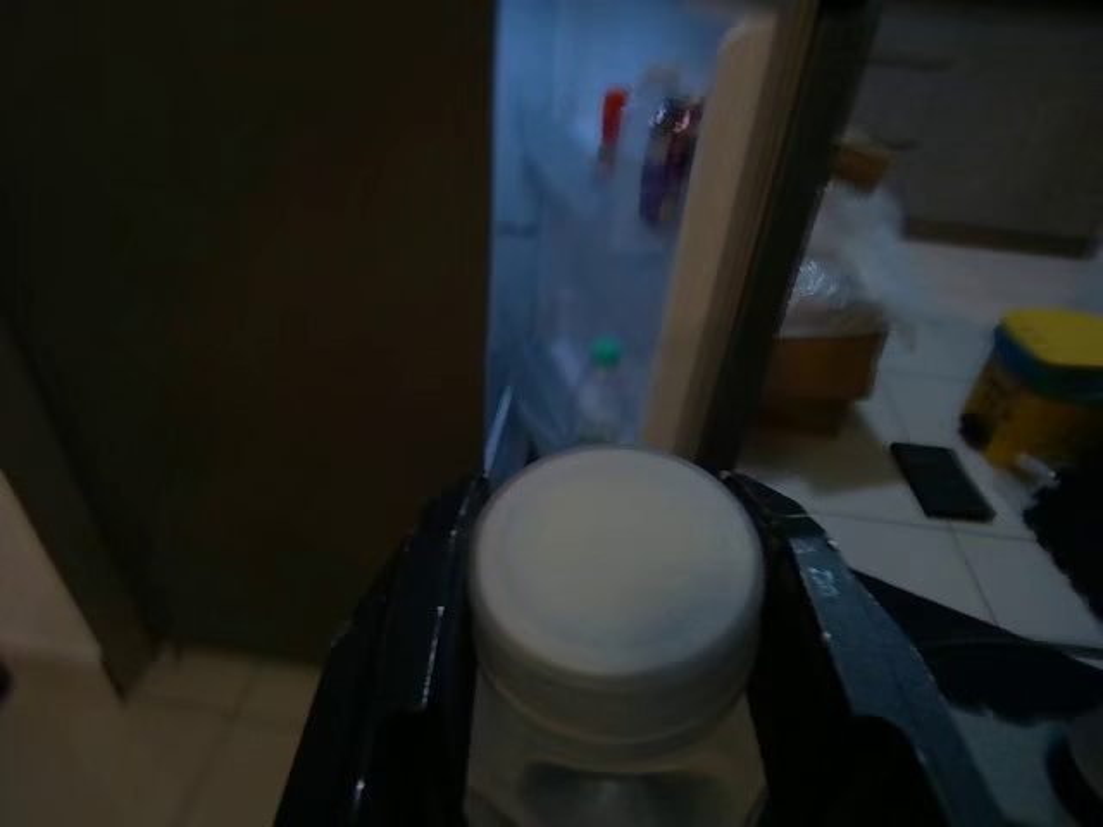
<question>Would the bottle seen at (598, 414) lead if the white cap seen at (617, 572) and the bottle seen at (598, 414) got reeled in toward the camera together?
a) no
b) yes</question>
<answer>a</answer>
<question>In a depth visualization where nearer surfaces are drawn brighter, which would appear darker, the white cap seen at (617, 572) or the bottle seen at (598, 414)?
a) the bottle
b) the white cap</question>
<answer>a</answer>
